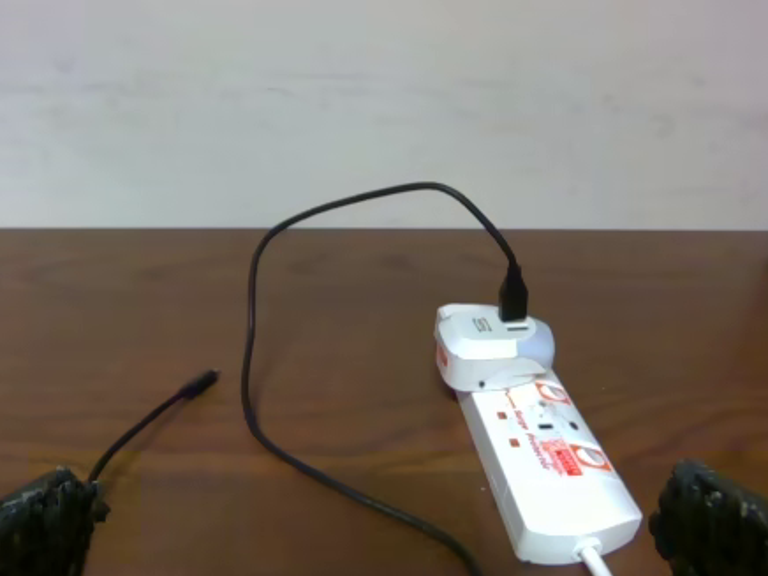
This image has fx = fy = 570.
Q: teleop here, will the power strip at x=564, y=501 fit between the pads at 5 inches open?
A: yes
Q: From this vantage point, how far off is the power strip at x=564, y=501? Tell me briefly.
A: 10.8 inches, roughly.
